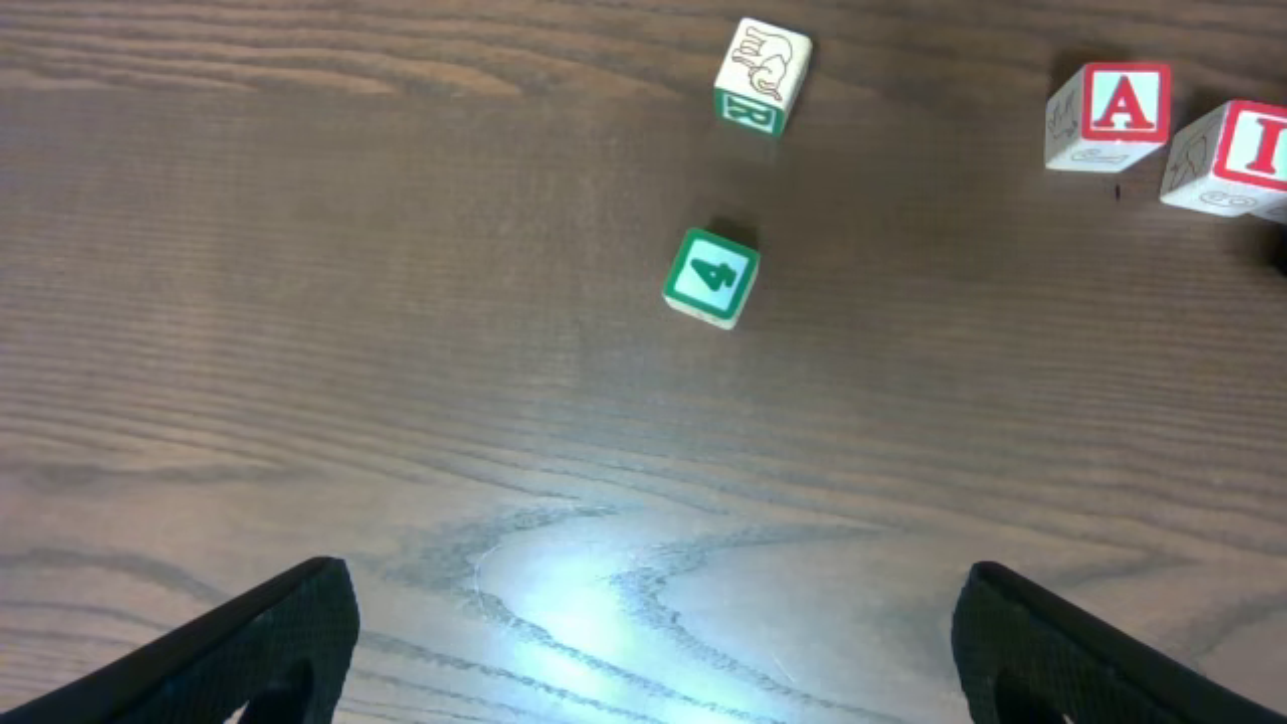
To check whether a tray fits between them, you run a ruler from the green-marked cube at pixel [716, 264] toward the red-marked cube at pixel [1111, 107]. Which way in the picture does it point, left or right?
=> right
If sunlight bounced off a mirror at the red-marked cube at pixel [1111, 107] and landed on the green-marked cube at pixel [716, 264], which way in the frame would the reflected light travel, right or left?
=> left
